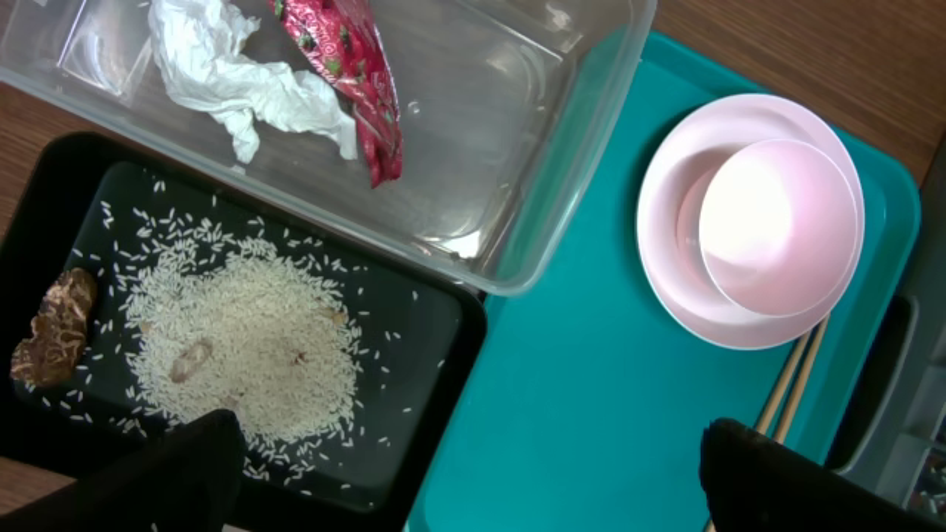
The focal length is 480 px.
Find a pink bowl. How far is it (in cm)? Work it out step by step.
Pixel: (779, 209)
Opposite edges: (778, 141), (778, 315)
Apparent size = 315 − 141 = 174 px
Real size ≈ 12.1 cm
Distance from the camera = focal length × real size / apparent size = 480 × 12.1 / 174 = 33.4 cm
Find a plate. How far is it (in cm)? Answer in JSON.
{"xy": [747, 118], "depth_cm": 35.1}
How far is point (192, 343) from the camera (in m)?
0.31
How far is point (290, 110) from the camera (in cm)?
29.0
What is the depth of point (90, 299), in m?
0.29
